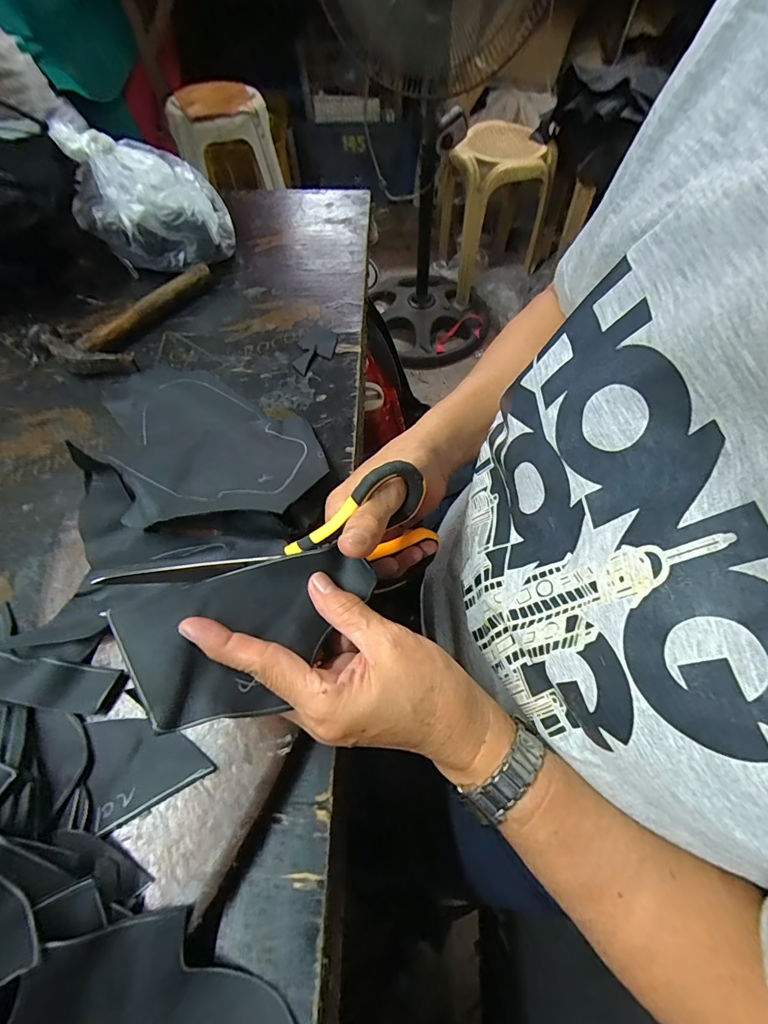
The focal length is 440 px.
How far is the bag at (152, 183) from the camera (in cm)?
50.4
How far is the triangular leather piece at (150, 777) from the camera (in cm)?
24.8
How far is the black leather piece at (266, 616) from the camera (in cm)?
23.2
